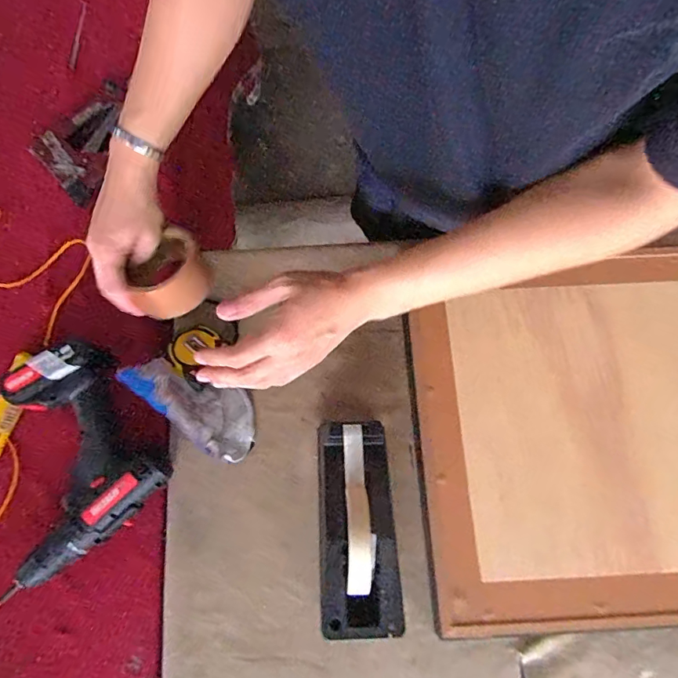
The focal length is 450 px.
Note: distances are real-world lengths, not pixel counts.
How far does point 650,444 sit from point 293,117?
4.210ft

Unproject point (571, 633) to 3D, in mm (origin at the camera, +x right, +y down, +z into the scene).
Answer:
(248, 316, 481)

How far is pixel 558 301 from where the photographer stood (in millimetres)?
555

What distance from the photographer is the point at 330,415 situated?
547 mm

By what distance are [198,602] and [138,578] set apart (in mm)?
76

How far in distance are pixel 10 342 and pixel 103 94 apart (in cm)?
38.7

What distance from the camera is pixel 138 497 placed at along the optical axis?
18.97 inches

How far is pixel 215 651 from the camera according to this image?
464mm

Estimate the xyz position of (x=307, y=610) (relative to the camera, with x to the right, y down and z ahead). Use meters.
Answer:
(-0.034, 0.293, 0.479)

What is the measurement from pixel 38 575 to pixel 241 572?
0.686 ft

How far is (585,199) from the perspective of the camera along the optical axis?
34.1 cm

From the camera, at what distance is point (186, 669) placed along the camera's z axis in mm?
460

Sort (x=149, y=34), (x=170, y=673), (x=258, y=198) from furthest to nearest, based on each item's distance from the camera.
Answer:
(x=258, y=198) → (x=170, y=673) → (x=149, y=34)

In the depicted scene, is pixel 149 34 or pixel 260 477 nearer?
pixel 149 34

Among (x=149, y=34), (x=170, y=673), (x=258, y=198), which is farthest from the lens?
(x=258, y=198)

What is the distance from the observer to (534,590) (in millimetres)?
478

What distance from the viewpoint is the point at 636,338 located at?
56.0 centimetres

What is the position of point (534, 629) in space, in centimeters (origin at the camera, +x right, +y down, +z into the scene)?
(20.9, 31.0, 47.9)

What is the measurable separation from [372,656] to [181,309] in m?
0.421

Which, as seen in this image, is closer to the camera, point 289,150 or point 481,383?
point 481,383

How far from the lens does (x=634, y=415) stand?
1.778 feet

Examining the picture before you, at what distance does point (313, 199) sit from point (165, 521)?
1.110m
